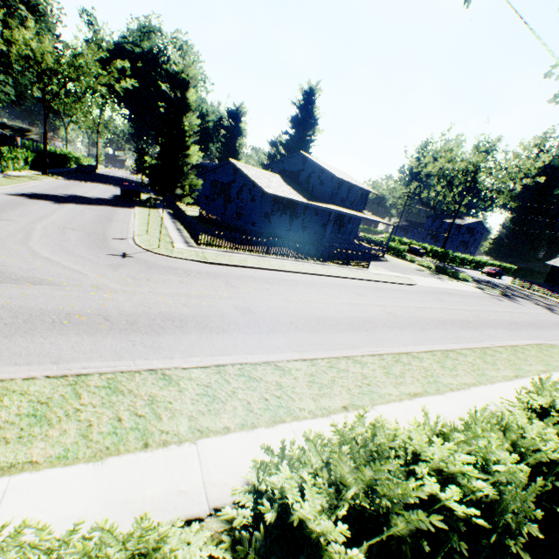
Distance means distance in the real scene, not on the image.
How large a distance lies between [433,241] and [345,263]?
206ft

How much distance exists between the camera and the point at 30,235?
40.6 ft

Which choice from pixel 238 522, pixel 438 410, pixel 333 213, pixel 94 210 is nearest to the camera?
pixel 238 522

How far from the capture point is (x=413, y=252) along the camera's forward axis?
53156 millimetres

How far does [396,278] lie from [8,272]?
23900mm

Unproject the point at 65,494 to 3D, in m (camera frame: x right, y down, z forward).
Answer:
(-2.61, 2.63, 3.41)

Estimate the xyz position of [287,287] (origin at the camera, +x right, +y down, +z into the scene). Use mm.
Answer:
(418, 418, 14086)

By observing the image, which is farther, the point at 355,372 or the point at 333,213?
the point at 333,213

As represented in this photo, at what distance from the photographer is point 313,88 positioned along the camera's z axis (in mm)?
50688

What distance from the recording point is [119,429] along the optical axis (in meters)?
4.40

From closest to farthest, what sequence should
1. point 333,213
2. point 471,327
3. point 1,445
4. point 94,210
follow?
point 1,445 < point 471,327 < point 94,210 < point 333,213

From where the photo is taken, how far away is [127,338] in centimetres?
690

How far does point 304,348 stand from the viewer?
8523 mm

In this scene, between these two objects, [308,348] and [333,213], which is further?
[333,213]

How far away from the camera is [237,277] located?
13.8m

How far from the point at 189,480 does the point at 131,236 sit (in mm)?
15695

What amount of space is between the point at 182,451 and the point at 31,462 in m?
1.88

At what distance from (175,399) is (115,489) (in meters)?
1.72

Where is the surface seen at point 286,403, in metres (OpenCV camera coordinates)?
(0.14, 2.61, 5.85)

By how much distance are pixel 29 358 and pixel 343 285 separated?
15.0m

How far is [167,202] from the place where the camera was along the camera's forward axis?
14.5m

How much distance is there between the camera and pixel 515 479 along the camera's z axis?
4.03m
